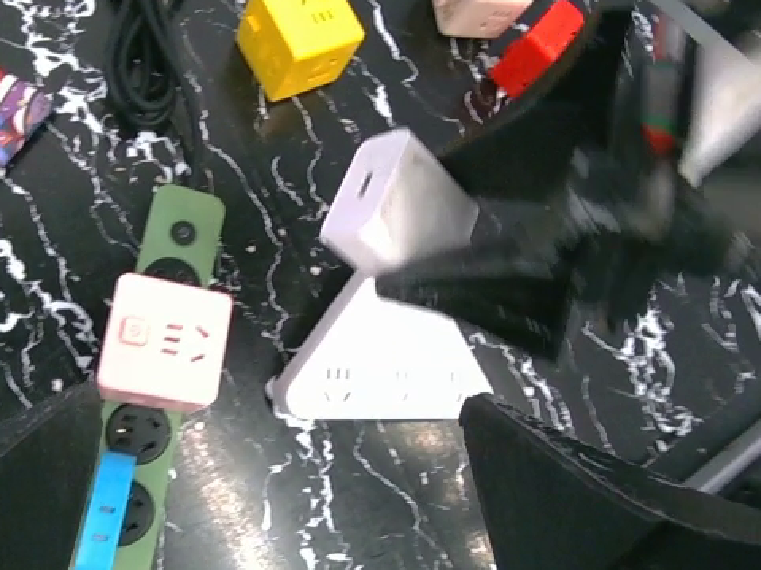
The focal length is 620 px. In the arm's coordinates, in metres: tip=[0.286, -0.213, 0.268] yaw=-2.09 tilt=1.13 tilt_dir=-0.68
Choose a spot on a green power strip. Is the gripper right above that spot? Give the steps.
Green power strip: pixel (180, 250)
Spot straight below the gripper: (165, 440)
Offset right in the picture ≈ 0.002 m
Offset up in the picture ≈ 0.117 m
Picture right, in the arm's axes = (cos(yaw), sin(yaw)) = (cos(-2.09), sin(-2.09)) = (-0.496, -0.868)
Picture up, in the arm's axes = (-sin(yaw), cos(yaw)) = (0.868, -0.496)
Move = offset right × picture right + offset up × picture up = 0.002 × (-0.496, -0.868) + 0.117 × (0.868, -0.496) = (0.101, -0.060) m
Target = tip + move = (0.286, -0.213) + (0.101, -0.060) = (0.387, -0.273) m
Distance to move = √(0.101² + (-0.060)²) = 0.117 m
Lined up (within 0.02 m)? 0.117 ≥ 0.02, so no
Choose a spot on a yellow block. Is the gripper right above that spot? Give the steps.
Yellow block: pixel (299, 30)
Spot straight below the gripper: (165, 440)
Offset right in the picture ≈ 0.068 m
Offset up in the picture ≈ 0.268 m
Picture right, in the arm's axes = (cos(yaw), sin(yaw)) = (cos(-2.09), sin(-2.09)) = (-0.496, -0.868)
Picture up, in the arm's axes = (-sin(yaw), cos(yaw)) = (0.868, -0.496)
Move = offset right × picture right + offset up × picture up = 0.068 × (-0.496, -0.868) + 0.268 × (0.868, -0.496) = (0.199, -0.192) m
Target = tip + move = (0.286, -0.213) + (0.199, -0.192) = (0.485, -0.405) m
Distance to move = √(0.199² + (-0.192)²) = 0.277 m
Lined up (within 0.02 m)? 0.277 ≥ 0.02, so no
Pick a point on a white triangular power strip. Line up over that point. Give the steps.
White triangular power strip: pixel (380, 359)
Spot straight below the gripper: (165, 440)
Offset right in the picture ≈ 0.134 m
Offset up in the picture ≈ 0.055 m
Picture right, in the arm's axes = (cos(yaw), sin(yaw)) = (cos(-2.09), sin(-2.09)) = (-0.496, -0.868)
Picture up, in the arm's axes = (-sin(yaw), cos(yaw)) = (0.868, -0.496)
Move = offset right × picture right + offset up × picture up = 0.134 × (-0.496, -0.868) + 0.055 × (0.868, -0.496) = (-0.019, -0.144) m
Target = tip + move = (0.286, -0.213) + (-0.019, -0.144) = (0.267, -0.357) m
Distance to move = √((-0.019)² + (-0.144)²) = 0.145 m
Already lined up (within 0.02 m)? 0.145 ≥ 0.02, so no
